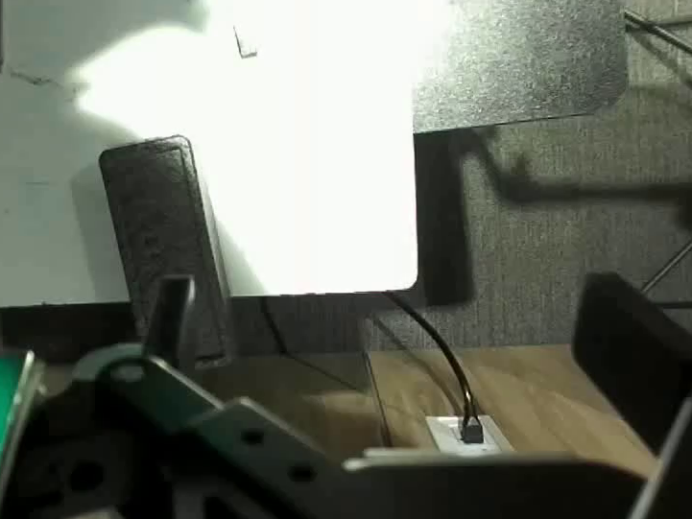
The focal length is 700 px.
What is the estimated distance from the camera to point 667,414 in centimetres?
13.7

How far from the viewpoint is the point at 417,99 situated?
424 millimetres

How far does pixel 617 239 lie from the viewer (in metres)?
1.33

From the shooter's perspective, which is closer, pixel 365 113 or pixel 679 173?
pixel 365 113

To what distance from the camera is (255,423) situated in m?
0.09

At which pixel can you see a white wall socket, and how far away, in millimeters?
[445,433], 906 millimeters

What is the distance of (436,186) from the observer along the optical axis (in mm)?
1309

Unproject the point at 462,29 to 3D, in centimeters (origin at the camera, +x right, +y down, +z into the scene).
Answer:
(6.8, -13.8, 42.6)

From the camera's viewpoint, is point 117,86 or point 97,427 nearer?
point 97,427

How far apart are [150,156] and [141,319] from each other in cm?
8.6

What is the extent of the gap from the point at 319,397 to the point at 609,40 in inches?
29.91

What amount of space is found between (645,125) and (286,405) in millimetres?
806

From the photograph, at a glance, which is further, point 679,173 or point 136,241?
point 679,173

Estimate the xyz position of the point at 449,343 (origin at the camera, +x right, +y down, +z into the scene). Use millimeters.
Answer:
(187, 154, 1336)

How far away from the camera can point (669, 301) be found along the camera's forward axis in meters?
1.34

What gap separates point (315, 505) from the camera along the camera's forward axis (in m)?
0.08

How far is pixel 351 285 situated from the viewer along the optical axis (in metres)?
0.39

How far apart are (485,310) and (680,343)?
3.990 feet
